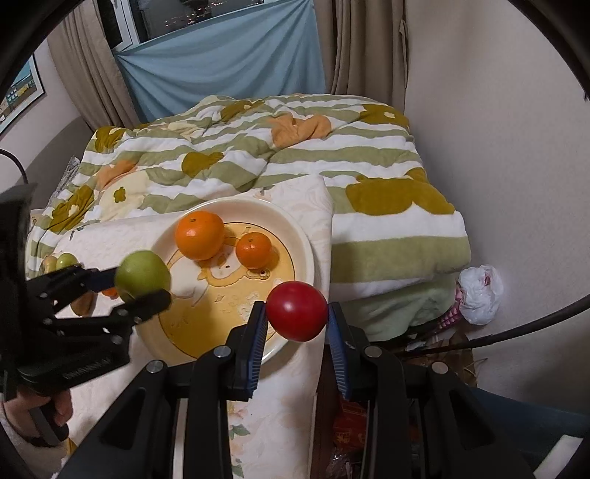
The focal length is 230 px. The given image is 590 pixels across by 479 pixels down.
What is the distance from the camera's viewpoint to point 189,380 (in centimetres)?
6.4

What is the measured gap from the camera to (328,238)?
24.0 cm

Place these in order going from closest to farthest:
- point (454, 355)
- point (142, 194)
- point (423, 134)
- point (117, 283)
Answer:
point (117, 283) < point (454, 355) < point (142, 194) < point (423, 134)

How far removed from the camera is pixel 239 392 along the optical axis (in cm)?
6.2

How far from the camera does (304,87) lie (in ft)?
3.724

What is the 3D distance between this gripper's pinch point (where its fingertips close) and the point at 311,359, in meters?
0.070

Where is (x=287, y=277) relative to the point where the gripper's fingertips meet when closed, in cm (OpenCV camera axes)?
(-0.9, -1.2, 9.4)

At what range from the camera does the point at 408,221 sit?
0.365 meters

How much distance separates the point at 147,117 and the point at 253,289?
1773 mm

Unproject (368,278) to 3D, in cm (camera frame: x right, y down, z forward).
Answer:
(12.9, 4.6, 38.6)

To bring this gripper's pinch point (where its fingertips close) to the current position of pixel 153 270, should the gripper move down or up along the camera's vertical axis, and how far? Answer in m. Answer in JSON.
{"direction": "up", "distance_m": 0.022}

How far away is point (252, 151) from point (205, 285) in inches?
20.57

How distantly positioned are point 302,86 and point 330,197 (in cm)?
128.3

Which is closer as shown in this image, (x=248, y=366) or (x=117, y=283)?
(x=248, y=366)

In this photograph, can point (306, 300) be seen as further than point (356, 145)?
No

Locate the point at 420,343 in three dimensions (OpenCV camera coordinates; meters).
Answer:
(0.482, 0.354, 0.725)

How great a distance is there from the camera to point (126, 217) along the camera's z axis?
61.6 centimetres

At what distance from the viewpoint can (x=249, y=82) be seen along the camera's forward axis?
109.5 centimetres

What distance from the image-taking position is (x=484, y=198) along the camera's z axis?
1.534 feet

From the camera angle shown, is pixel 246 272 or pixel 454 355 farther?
pixel 454 355

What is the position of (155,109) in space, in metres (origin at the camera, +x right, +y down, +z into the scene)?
(-1.008, -1.029, 1.154)

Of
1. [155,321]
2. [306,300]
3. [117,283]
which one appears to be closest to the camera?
[306,300]

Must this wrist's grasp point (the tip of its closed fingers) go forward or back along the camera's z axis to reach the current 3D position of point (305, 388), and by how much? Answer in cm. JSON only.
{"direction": "forward", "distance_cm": 3.1}

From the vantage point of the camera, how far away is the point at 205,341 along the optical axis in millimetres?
196

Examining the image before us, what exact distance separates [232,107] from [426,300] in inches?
44.34

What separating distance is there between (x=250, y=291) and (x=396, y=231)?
27.9 centimetres

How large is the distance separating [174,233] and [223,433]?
25.6 centimetres
